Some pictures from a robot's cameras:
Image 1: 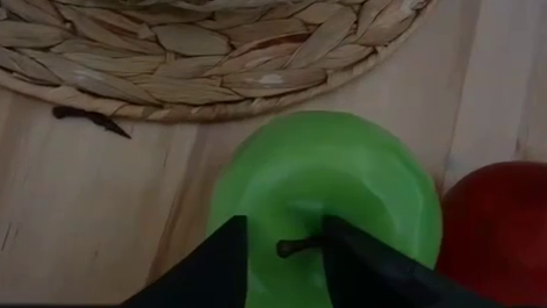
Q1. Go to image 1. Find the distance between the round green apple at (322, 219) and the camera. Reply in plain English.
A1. About 0.104 m.

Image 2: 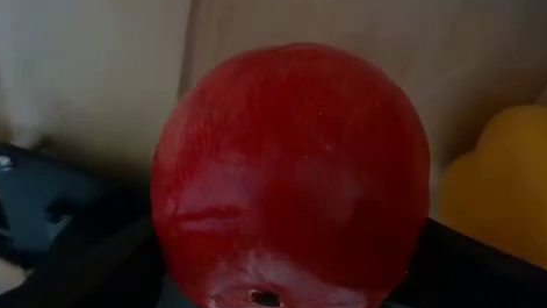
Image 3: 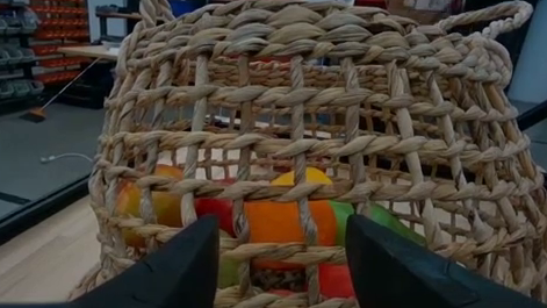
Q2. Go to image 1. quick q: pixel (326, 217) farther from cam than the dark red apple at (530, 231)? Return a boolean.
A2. False

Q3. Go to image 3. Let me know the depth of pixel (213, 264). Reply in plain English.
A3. Maybe 0.091 m.

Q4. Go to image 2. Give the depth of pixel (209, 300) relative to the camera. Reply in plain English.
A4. Depth: 0.088 m.

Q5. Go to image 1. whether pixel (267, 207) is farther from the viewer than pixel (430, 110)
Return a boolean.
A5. False

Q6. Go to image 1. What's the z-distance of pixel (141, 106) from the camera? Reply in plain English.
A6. I'd estimate 0.161 m.

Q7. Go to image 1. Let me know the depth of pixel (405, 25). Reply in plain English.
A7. Close to 0.209 m.

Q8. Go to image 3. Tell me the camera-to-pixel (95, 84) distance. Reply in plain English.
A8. Looks like 4.273 m.

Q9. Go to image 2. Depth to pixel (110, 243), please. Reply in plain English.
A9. Looks like 0.081 m.

